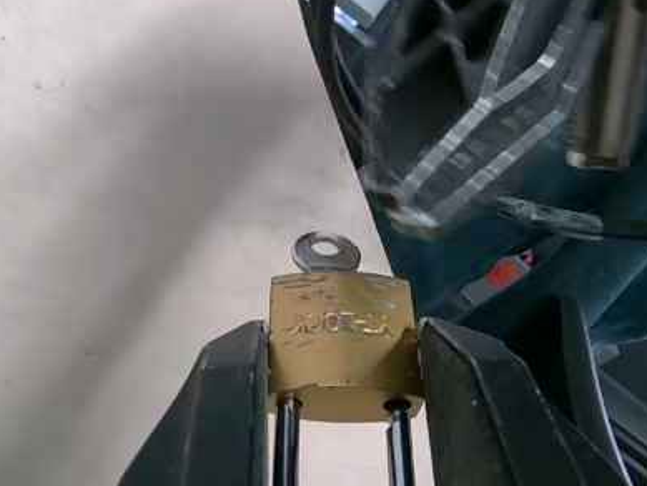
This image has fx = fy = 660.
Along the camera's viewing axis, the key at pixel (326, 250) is 11 cm out.
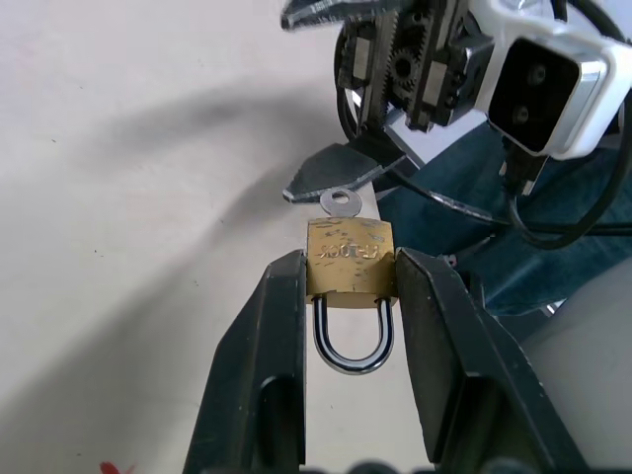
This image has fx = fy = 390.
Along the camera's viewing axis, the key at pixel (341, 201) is 12 cm out.
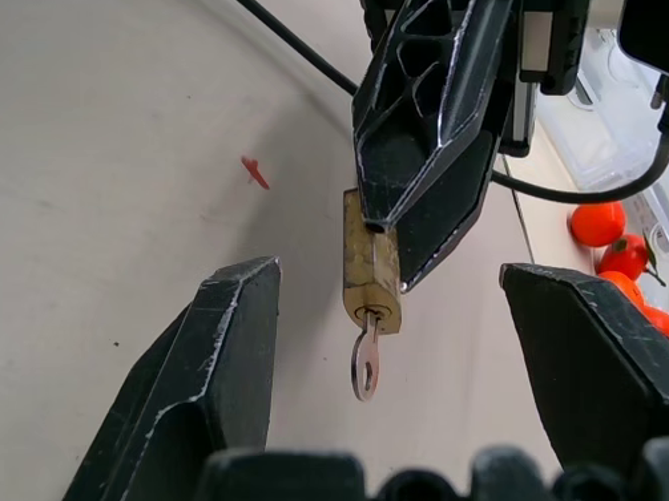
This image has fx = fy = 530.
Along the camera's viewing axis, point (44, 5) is 17 cm out.
